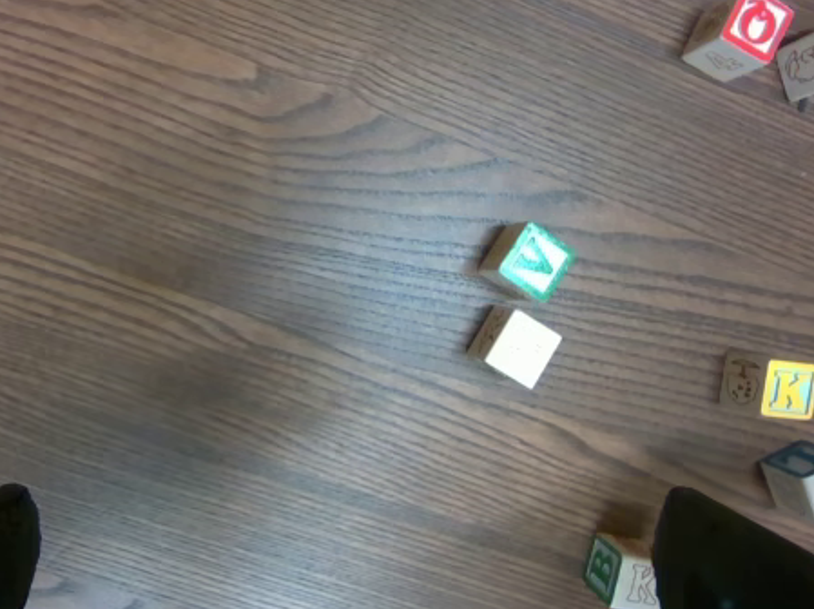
How far is the yellow block at (793, 376) from me, looking through this camera? Answer in mm.
303
lateral delta fingertips to the yellow block at (793, 376)
Answer in mm.
237 right
